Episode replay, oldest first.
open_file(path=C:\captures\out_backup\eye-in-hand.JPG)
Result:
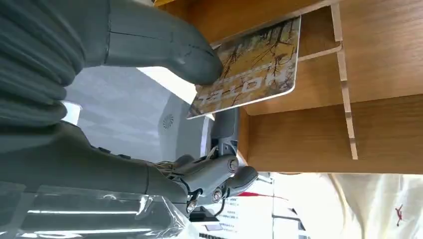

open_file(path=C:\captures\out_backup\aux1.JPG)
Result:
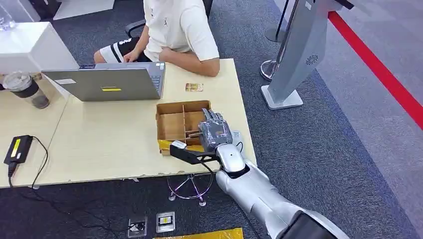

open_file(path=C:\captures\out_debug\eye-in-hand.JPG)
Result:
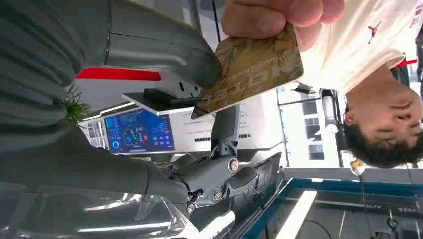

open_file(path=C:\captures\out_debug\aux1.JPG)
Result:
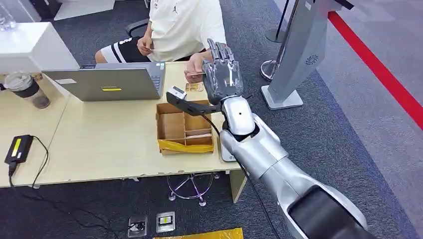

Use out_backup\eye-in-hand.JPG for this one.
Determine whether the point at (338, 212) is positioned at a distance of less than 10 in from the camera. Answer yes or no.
No.
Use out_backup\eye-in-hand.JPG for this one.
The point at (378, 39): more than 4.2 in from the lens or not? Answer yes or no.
Yes.
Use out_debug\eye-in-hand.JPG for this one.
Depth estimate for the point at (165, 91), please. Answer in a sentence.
The point at (165, 91) appears at a camera distance of 43.6 in.
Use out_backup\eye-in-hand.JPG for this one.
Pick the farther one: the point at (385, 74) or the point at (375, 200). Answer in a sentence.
Between the point at (385, 74) and the point at (375, 200), the more distant from the lens is the point at (375, 200).
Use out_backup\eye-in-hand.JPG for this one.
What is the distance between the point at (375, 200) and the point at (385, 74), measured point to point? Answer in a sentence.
The vector from the point at (375, 200) to the point at (385, 74) has a length of 18.7 in.
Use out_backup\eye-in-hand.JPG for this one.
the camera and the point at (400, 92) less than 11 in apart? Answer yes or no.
Yes.
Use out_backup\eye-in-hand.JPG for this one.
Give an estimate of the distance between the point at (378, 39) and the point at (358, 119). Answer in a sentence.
As the crow flies, the point at (378, 39) to the point at (358, 119) is 2.6 in.
